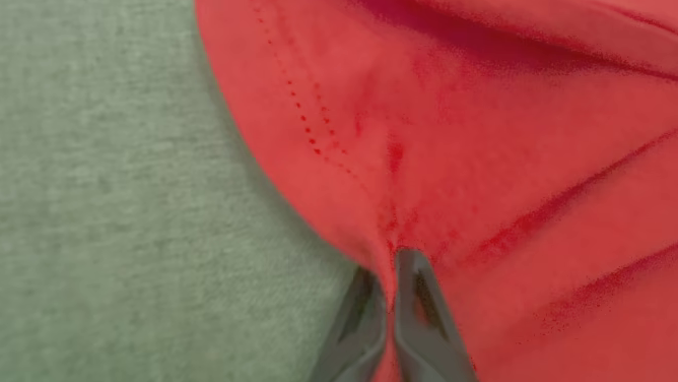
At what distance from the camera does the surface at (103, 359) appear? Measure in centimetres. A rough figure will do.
8 cm
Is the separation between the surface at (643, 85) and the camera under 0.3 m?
yes
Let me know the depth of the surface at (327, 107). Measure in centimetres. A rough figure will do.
10 cm
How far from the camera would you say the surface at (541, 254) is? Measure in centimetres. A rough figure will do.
10 cm
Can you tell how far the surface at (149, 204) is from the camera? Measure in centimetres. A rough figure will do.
9 cm
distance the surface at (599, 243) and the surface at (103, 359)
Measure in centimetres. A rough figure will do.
10 cm
